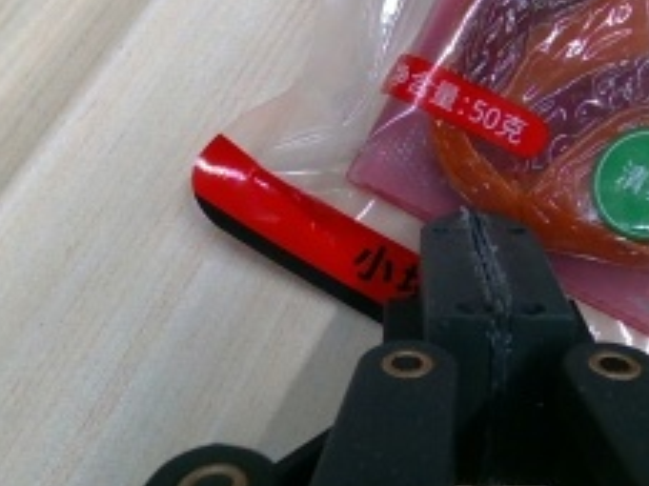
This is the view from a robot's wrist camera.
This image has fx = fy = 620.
What's the depth of pixel column 521, row 141 in this frame? 10.1 centimeters
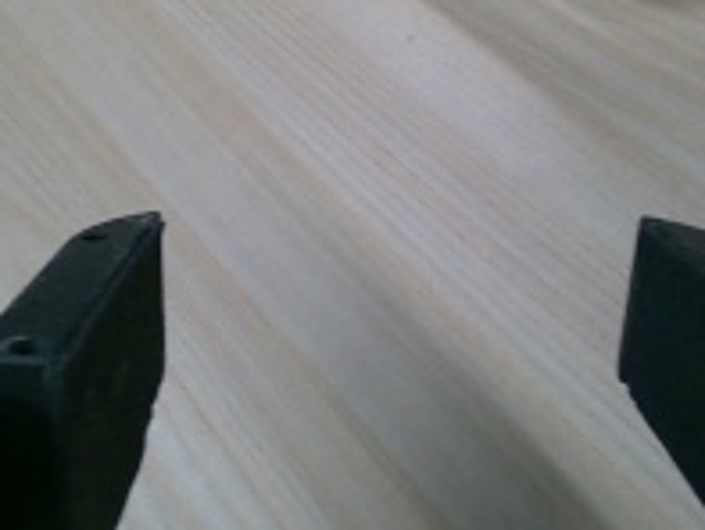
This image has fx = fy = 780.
What's the depth of pixel column 255, row 266 in this frame? 16.8 centimeters
